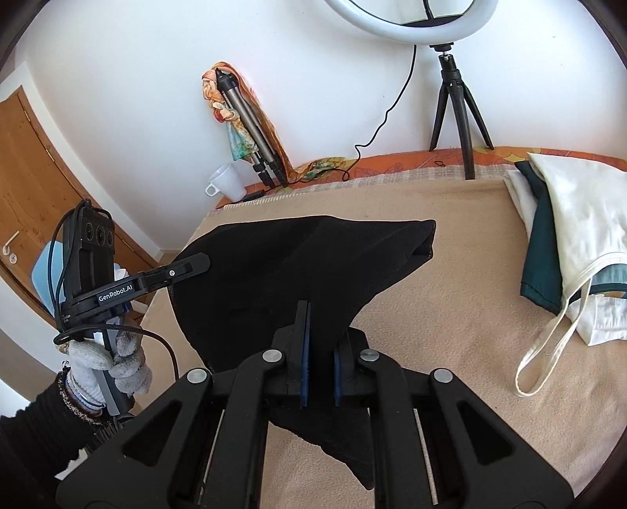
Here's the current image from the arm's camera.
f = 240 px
farther from camera (the spot at pixel 213,331 vs the spot at pixel 385,350) ... The spot at pixel 385,350
Distance (the spot at pixel 179,195, the spot at pixel 388,54) ... 91.8 cm
range to the spot at pixel 199,83 ... 44.2 cm
point-to-point distance the spot at pixel 213,331–the spot at pixel 198,282 ... 5.4 cm
farther from lens, the spot at pixel 198,282 or the spot at pixel 179,195 ... The spot at pixel 179,195
